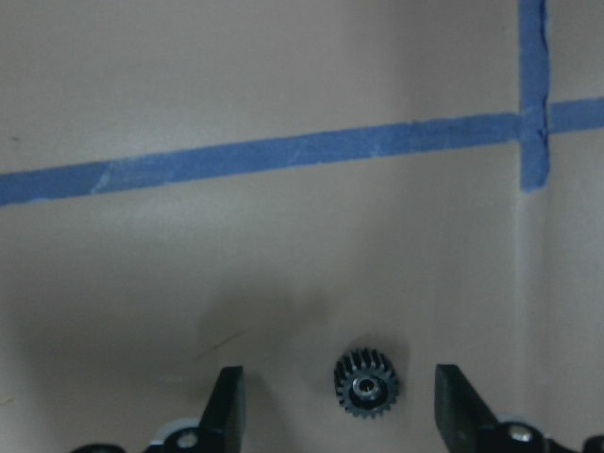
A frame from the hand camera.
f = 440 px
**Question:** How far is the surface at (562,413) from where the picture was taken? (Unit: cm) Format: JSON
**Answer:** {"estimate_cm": 16.7}

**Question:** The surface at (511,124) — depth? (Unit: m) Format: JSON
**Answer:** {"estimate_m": 0.142}

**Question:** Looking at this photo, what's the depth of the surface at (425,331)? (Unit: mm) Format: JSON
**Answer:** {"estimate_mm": 157}

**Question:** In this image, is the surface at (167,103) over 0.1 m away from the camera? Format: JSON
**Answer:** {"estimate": true}

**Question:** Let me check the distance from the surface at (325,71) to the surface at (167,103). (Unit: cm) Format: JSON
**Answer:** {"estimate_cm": 5.0}

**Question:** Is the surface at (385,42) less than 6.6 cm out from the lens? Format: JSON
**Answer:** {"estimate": false}

